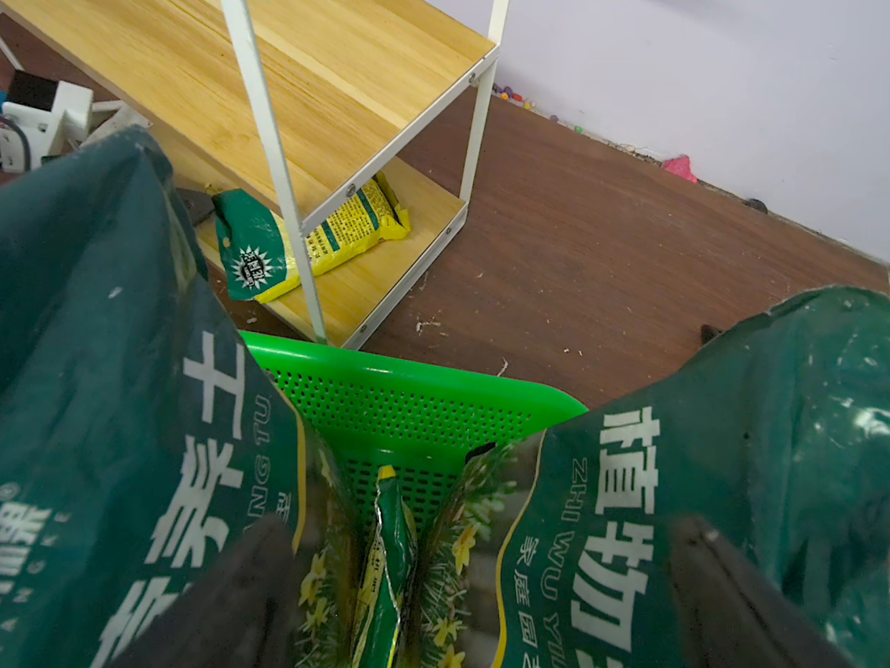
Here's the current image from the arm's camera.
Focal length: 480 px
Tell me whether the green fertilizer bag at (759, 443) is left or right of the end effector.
right
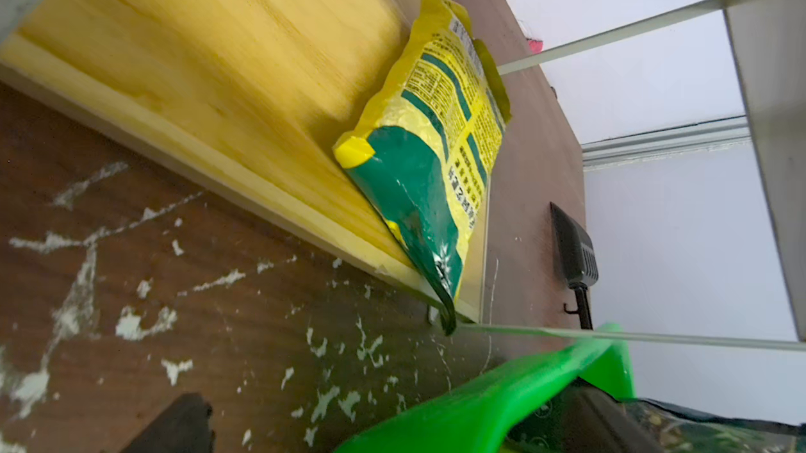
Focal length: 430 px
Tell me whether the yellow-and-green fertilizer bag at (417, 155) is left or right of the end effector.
right
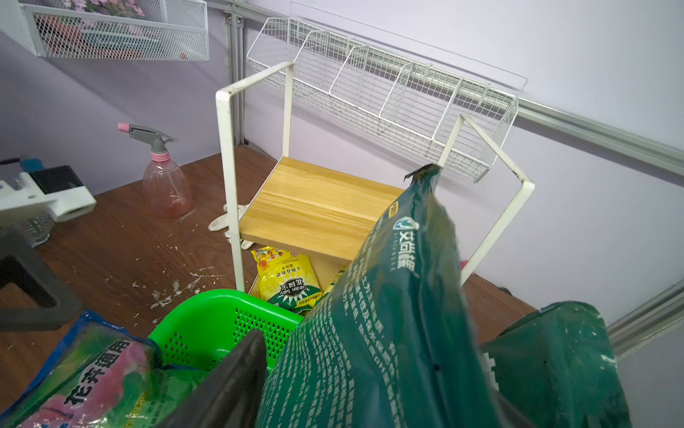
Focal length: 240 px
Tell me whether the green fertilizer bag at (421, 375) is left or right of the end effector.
right
